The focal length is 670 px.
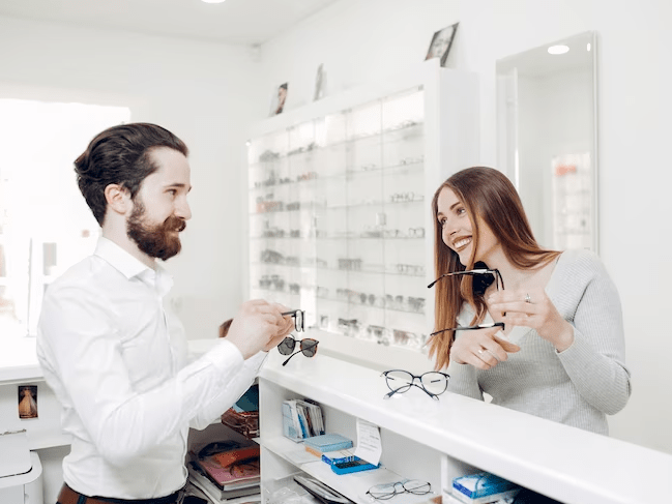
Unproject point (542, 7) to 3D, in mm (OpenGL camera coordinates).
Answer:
(1015, 1203, -3305)

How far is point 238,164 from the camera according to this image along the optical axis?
617 cm

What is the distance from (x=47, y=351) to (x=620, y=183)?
2.44 meters

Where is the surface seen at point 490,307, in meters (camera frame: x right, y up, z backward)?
(0.34, -0.12, -1.50)

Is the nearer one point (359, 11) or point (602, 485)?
point (602, 485)

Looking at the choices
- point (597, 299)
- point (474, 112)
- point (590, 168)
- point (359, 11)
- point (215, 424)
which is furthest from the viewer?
point (359, 11)

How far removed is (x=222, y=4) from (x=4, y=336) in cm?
309

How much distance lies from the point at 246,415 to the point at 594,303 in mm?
1236

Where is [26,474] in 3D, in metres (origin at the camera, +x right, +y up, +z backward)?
(-1.06, -0.77, -2.34)

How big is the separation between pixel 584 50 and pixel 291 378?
2096 millimetres

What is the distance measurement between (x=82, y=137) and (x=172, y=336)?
14.8ft

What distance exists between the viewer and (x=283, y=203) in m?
5.32

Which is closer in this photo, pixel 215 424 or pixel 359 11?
pixel 215 424

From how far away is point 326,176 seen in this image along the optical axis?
15.6ft

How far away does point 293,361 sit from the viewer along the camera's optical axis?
7.11 ft

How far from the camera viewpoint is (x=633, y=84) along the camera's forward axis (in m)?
2.87

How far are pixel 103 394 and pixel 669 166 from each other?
240cm

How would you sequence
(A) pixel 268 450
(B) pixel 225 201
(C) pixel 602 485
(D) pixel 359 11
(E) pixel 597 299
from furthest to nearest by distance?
(B) pixel 225 201
(D) pixel 359 11
(A) pixel 268 450
(E) pixel 597 299
(C) pixel 602 485

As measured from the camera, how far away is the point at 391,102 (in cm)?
406

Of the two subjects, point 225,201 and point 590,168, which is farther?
point 225,201

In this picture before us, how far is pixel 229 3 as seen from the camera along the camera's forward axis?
16.2 ft

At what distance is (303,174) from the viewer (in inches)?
198

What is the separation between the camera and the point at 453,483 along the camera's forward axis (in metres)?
1.37
